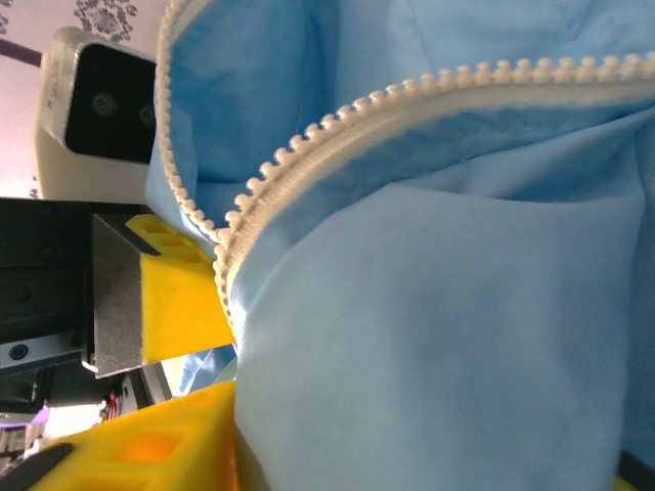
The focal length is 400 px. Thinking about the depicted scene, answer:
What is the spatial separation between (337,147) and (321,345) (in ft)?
0.118

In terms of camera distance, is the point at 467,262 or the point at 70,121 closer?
the point at 467,262

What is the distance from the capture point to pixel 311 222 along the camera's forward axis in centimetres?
7.9

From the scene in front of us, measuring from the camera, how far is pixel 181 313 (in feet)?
0.405

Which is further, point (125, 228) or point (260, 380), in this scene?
point (125, 228)

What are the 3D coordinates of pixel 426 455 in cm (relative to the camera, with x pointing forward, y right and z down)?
(5.7, 1.4, 3.0)

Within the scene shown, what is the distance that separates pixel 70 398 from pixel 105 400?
3.4 cm

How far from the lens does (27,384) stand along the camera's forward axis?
0.345 metres

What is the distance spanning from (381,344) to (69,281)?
0.141m

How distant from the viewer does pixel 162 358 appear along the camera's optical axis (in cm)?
12.4

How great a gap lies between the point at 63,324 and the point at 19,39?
0.560m

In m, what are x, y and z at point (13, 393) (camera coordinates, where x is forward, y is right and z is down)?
(0.337, -0.265, 0.121)

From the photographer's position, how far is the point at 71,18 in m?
0.539

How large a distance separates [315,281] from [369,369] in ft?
0.060

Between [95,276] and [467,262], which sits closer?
[467,262]

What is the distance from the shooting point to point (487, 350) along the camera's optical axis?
6.2 centimetres

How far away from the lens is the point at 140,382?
1.239 feet

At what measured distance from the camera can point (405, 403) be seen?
60 millimetres

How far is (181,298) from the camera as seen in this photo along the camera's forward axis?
12.3 cm

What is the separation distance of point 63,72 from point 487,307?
0.524ft

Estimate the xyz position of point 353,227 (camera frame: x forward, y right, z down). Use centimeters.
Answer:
(7.5, 0.5, -0.4)

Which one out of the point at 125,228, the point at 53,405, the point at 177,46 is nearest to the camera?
the point at 177,46

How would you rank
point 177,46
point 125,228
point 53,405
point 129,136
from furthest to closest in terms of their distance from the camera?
point 53,405 → point 129,136 → point 125,228 → point 177,46
